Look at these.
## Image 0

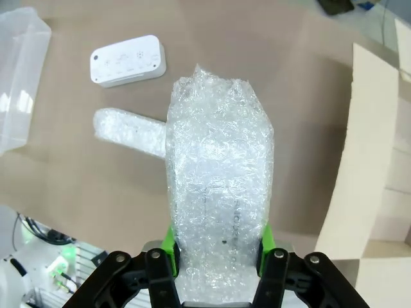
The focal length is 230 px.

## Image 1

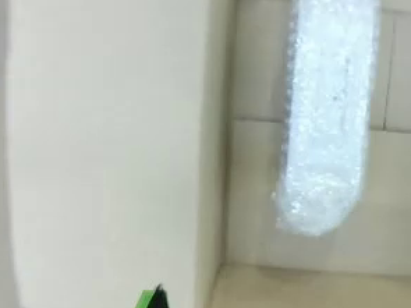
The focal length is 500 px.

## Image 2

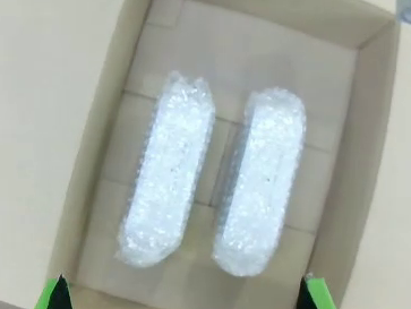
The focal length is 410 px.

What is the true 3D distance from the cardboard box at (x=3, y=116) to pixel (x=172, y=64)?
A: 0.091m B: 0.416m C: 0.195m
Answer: C
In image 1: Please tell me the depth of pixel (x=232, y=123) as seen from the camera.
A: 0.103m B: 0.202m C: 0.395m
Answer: C
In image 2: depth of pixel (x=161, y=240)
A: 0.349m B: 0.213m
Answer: A
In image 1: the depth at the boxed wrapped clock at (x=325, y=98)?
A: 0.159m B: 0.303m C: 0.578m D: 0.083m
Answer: B
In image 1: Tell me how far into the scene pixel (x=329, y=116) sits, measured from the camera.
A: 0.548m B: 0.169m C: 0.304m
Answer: C
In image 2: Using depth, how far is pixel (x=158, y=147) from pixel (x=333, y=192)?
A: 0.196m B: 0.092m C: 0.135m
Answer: A
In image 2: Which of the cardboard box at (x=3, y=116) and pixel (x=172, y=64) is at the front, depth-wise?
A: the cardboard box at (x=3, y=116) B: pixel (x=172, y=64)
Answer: A
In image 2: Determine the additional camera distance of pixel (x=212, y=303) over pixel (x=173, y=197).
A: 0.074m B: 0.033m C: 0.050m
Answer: A
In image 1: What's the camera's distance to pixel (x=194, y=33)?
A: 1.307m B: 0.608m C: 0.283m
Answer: C
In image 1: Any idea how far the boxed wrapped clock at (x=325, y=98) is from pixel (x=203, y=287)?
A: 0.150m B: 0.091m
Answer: A
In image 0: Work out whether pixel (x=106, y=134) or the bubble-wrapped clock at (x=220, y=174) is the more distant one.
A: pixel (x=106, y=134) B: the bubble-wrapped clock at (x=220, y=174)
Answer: A
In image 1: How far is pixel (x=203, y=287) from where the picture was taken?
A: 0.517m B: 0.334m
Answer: B
